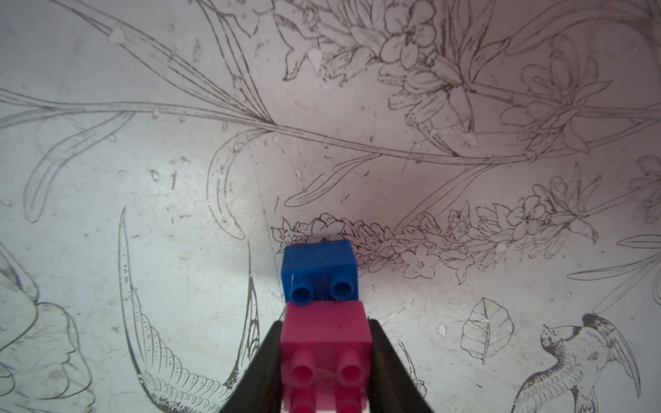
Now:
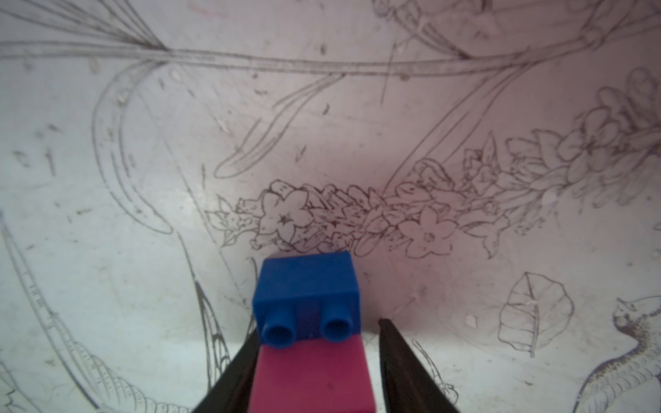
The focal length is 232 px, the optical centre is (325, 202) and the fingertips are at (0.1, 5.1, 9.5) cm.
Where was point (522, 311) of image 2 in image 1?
[478, 326]
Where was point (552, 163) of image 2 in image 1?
[503, 226]
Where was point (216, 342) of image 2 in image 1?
[252, 326]
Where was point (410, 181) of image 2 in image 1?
[413, 225]
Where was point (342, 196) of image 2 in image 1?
[367, 229]
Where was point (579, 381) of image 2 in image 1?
[515, 388]
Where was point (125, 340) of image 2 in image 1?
[182, 317]
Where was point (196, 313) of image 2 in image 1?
[243, 301]
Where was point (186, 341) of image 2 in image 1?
[229, 323]
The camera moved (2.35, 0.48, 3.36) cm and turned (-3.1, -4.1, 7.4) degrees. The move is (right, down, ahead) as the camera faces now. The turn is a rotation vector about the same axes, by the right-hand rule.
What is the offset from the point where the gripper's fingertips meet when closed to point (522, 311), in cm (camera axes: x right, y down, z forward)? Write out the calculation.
Match in image 1: (478, 326)
Lens distortion: small, but non-square pixels can throw off triangulation
Depth: about 10.0 cm
Right of the camera: about 8.5 cm
Down from the camera: about 4.4 cm
From the fingertips = (right, down, depth) - fingertips = (8.5, 4.4, 10.0) - (0.1, 5.1, 9.5) = (8.4, -0.7, 0.5) cm
Would the fingertips close on that exact spot? no
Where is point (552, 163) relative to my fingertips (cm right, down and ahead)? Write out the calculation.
Match in image 1: (503, 226)
Lens distortion: small, but non-square pixels can throw off triangulation
Depth: about 7.7 cm
Right of the camera = (x - centre x) * depth / focal length = (552 - 325) * 7.7 / 232 = 7.5 cm
Down from the camera = (y - centre y) * depth / focal length = (163 - 202) * 7.7 / 232 = -1.3 cm
From the fingertips = (right, down, depth) - fingertips = (7.5, -1.3, 7.7) - (0.1, 5.1, 9.5) = (7.4, -6.4, -1.8) cm
Would the fingertips close on that exact spot? no
